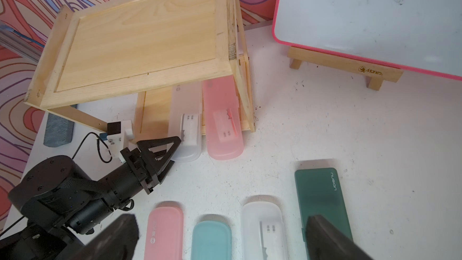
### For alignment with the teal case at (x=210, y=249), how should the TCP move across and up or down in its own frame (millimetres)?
Aligning the claw with the teal case at (x=210, y=249) in the gripper frame takes 27mm to the left and 252mm down.

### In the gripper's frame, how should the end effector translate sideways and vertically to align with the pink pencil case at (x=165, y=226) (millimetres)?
To center the pink pencil case at (x=165, y=226) on the tool axis, the gripper moves 121mm to the left and 244mm down.

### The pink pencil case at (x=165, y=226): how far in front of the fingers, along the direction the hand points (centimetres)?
Roughly 17.1cm ahead of the tips.

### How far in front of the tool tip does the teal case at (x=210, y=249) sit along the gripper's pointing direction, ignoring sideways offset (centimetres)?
13.5cm from the fingertips.

